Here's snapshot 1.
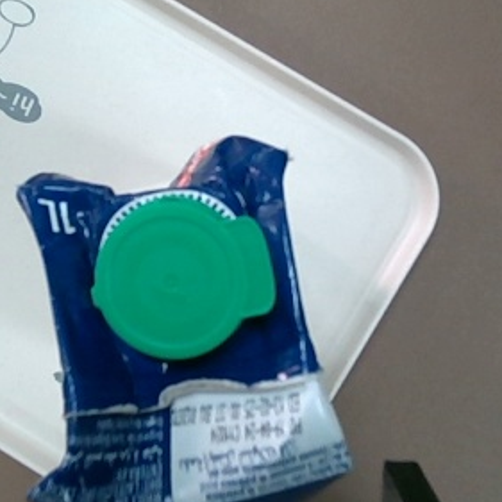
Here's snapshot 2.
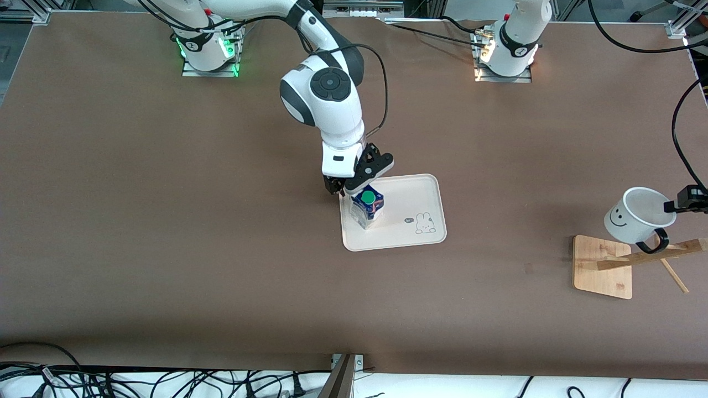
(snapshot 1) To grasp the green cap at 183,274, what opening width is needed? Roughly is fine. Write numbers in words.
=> Thirty-five millimetres
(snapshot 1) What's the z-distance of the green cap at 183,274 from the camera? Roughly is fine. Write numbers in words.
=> One hundred thirty-three millimetres
